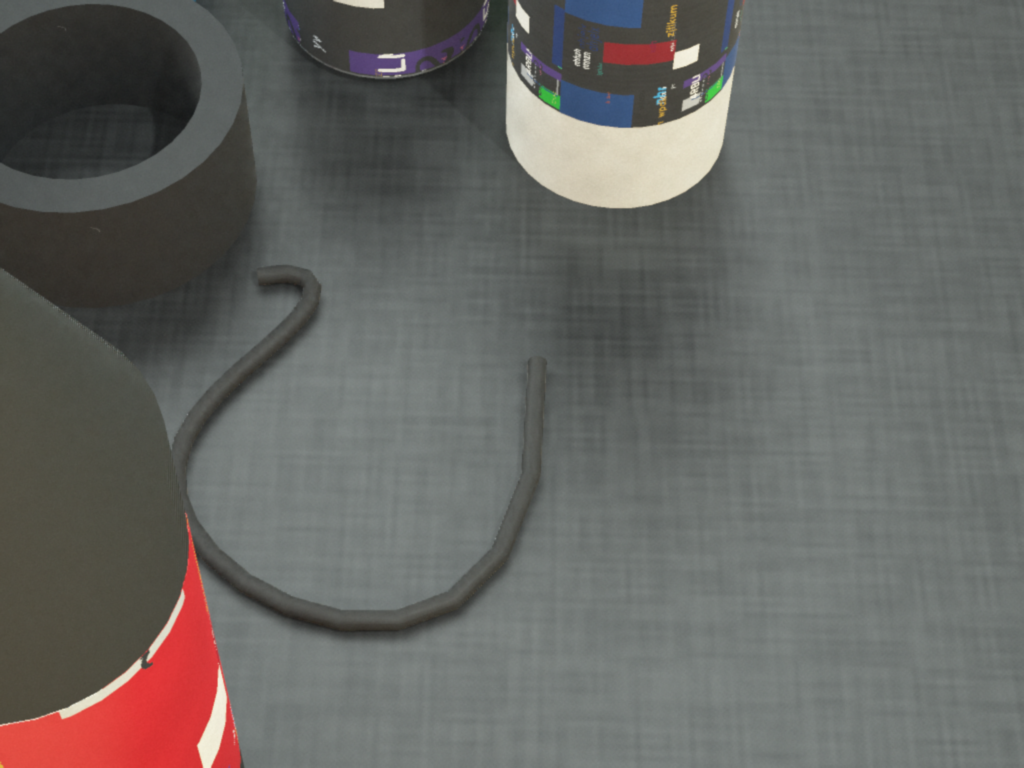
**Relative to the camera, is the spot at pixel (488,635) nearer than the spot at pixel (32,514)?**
No

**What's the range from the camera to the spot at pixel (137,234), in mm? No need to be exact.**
610 mm

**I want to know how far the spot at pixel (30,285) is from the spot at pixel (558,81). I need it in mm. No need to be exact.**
181 mm

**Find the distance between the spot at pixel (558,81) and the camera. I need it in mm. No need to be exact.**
622 mm

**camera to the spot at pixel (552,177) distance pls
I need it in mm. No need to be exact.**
660 mm

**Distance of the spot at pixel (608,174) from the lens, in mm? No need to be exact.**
648 mm

